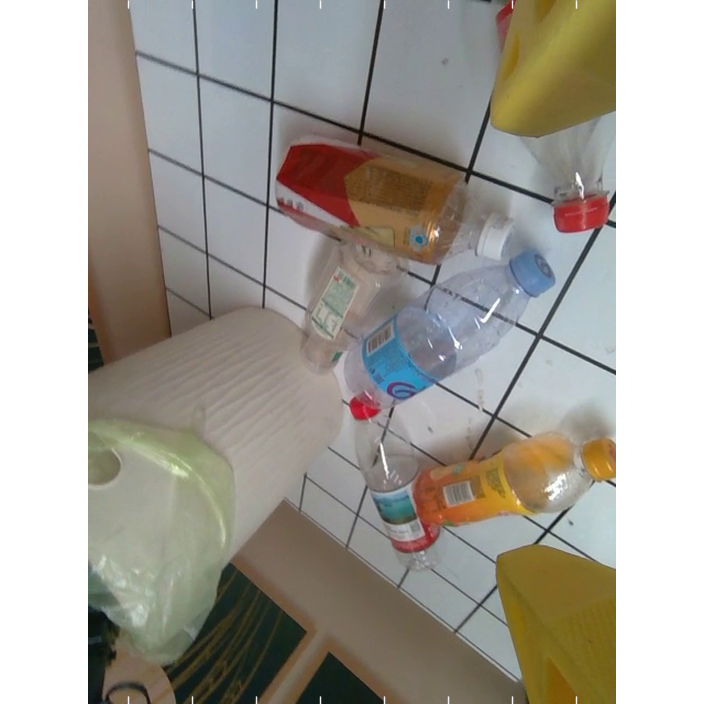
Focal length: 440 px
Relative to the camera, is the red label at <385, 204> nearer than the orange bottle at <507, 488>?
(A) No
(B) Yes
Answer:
B
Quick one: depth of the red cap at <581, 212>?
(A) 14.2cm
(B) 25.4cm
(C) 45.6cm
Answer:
B
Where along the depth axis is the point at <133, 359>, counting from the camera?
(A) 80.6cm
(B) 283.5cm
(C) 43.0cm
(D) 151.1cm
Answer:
C
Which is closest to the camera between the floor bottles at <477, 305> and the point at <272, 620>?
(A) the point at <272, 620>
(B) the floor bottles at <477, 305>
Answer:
B
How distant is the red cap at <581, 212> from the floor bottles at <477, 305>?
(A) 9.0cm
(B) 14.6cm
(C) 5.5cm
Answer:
A
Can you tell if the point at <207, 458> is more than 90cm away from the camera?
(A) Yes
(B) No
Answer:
B
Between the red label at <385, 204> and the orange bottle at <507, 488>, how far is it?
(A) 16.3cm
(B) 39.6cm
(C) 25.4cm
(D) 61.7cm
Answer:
C
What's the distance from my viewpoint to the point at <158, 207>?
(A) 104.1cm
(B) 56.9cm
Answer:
B
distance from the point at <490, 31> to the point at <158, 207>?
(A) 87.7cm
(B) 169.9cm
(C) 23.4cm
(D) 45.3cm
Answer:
D
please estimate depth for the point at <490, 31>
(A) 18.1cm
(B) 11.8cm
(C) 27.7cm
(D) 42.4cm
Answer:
C
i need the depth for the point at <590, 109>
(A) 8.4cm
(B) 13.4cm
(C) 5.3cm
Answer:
A
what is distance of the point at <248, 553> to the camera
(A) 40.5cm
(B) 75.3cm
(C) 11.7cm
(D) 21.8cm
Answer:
B
